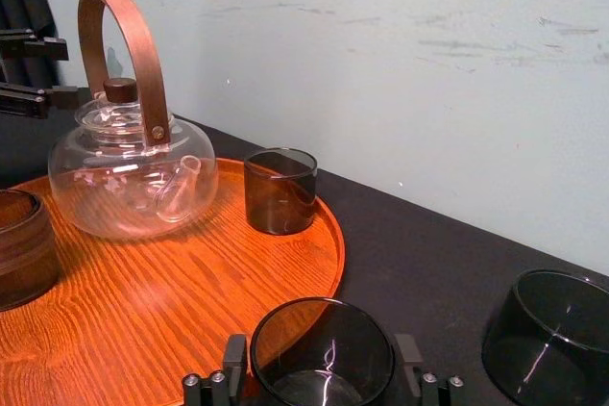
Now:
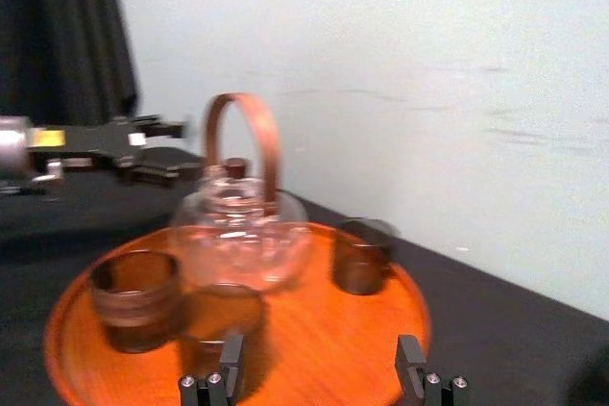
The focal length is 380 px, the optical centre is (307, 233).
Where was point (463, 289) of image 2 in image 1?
[395, 223]
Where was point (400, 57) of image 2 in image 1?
out of view
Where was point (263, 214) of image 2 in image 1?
[152, 142]
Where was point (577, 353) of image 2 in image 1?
[506, 284]
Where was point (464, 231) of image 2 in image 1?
[401, 162]
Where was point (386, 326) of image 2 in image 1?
[303, 266]
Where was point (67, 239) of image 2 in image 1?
out of view
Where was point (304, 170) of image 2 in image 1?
[234, 105]
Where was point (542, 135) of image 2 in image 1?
[478, 44]
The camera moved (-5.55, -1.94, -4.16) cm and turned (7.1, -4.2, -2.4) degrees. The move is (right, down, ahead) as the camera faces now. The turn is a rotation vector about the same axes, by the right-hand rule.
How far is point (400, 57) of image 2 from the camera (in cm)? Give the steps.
In image 1: out of view, so can't triangulate
Depth ≈ 46.7 cm
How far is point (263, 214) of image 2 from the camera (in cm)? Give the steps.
In image 1: (152, 142)
Lens distortion: small
Corrected for the turn = (152, 142) rotated by (-7.1, 4.2, 2.4) degrees = (189, 187)
Shift in x = 189 - 263 = -74 px
Pixels from centre = 189 - 307 = -118 px
Depth = (focal length × move right - pixels from centre × move ahead) / shift = (380 × (-5.55) - (-118) × (-4.16)) / (-74) = (-2109 - 490.88) / (-74) = -2599.88 / (-74) = 35.1 cm
